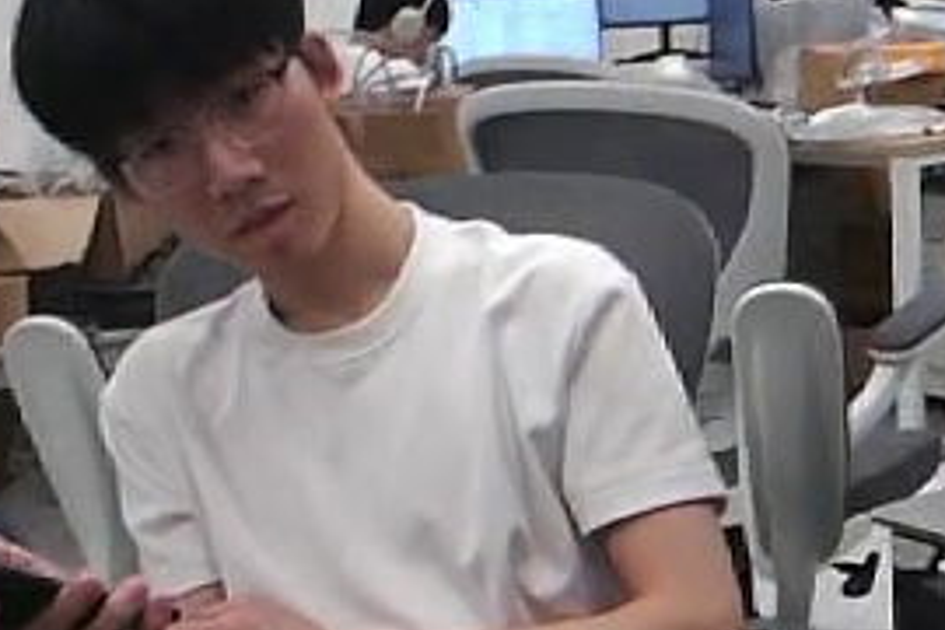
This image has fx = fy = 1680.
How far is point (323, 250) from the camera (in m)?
1.04
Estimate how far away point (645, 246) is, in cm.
144.7
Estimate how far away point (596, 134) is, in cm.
187.3
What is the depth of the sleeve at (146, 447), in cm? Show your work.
True size ≈ 16.5 cm
Edges: (127, 368), (181, 593)
Size in pixels = sqrt((181 - 127)^2 + (593 - 368)^2) = 231 px
Depth = focal length * true size / size in pixels = 1680 * 16.5 / 231 = 120.0 cm
